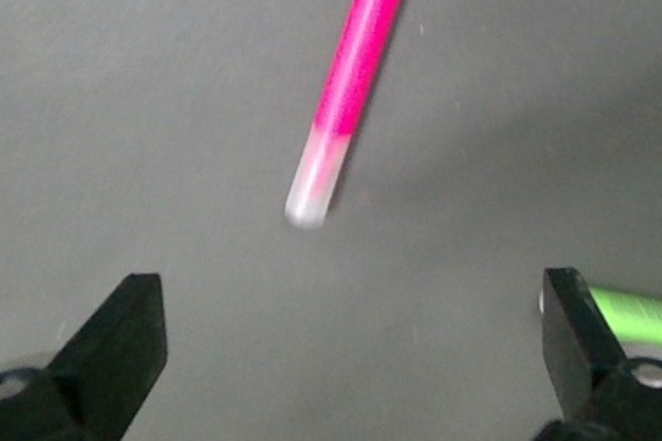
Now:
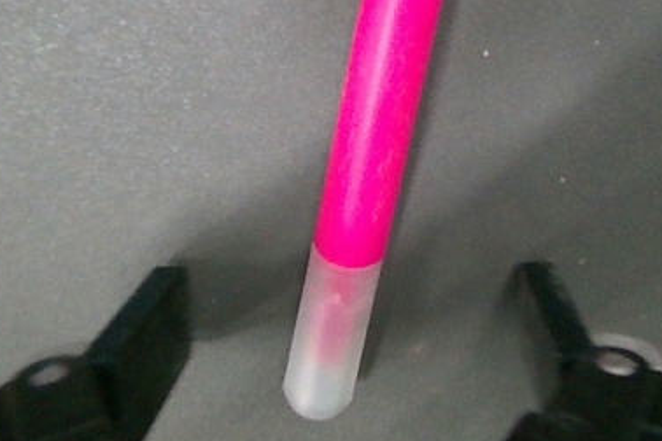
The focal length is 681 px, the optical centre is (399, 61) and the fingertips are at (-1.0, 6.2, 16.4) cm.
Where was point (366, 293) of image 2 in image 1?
[340, 155]
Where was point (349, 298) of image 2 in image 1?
[327, 158]
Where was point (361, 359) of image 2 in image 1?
[329, 200]
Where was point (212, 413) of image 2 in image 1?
[228, 218]
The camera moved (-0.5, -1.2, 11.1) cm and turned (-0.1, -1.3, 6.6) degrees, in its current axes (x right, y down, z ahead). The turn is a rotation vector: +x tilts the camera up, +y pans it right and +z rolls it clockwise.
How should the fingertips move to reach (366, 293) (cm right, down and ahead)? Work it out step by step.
In image 1: (340, 155)
Lens distortion: small
With the camera's turn undone = (340, 155) rotated by (0.1, 1.3, -6.6) degrees = (367, 159)
Parallax in y = 159 − 293 = -134 px
Pixels from centre = 159 − 61 = 98 px
Depth = (focal length × move down − pixels from centre × move ahead) / parallax = (681 × (-1.2) − 98 × 11.1) / (-134) = (-817.2 − 1087.8) / (-134) = -1905 / (-134) = 14.2 cm
Right of the camera = (x − centre x) × depth / focal length = (366 − 399) × 14.2 / 681 = -0.7 cm
Down from the camera = (y − centre y) × depth / focal length = (293 − 61) × 14.2 / 681 = 4.8 cm
From the fingertips = (right, down, depth) − fingertips = (-0.7, 4.8, 14.2) − (-1.0, 6.2, 16.4) = (0.3, -1.4, -2.2) cm
Would the fingertips close on that exact spot? maybe
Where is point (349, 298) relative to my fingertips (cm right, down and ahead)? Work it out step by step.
In image 1: (327, 158)
Lens distortion: small
With the camera's turn undone = (327, 158) rotated by (0.1, 1.3, -6.6) degrees = (354, 163)
Parallax in y = 163 − 298 = -135 px
Pixels from centre = 163 − 61 = 102 px
Depth = (focal length × move down − pixels from centre × move ahead) / parallax = (681 × (-1.2) − 102 × 11.1) / (-135) = (-817.2 − 1132.2) / (-135) = -1949.4 / (-135) = 14.4 cm
Right of the camera = (x − centre x) × depth / focal length = (349 − 399) × 14.4 / 681 = -1.1 cm
Down from the camera = (y − centre y) × depth / focal length = (298 − 61) × 14.4 / 681 = 5.0 cm
From the fingertips = (right, down, depth) − fingertips = (-1.1, 5.0, 14.4) − (-1.0, 6.2, 16.4) = (-0.1, -1.2, -2.0) cm
Would the fingertips close on that exact spot? maybe
